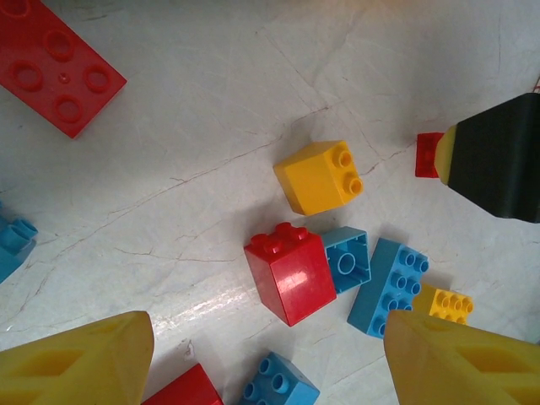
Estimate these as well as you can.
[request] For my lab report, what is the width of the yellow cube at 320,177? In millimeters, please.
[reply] 42
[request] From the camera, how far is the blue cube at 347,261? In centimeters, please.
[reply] 20
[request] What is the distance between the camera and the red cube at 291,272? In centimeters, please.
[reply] 16
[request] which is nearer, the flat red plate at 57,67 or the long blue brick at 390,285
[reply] flat red plate
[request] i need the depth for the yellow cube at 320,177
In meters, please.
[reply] 0.17
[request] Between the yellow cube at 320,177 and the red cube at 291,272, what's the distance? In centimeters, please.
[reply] 5
